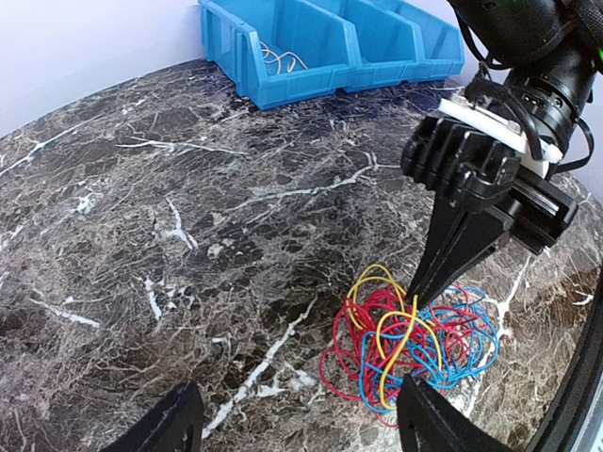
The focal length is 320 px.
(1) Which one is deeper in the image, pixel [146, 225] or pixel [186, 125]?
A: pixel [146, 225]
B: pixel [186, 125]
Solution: B
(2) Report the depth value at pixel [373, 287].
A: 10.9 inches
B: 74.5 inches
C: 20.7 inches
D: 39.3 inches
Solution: A
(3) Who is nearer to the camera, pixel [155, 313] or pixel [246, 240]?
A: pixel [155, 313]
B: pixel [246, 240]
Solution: A
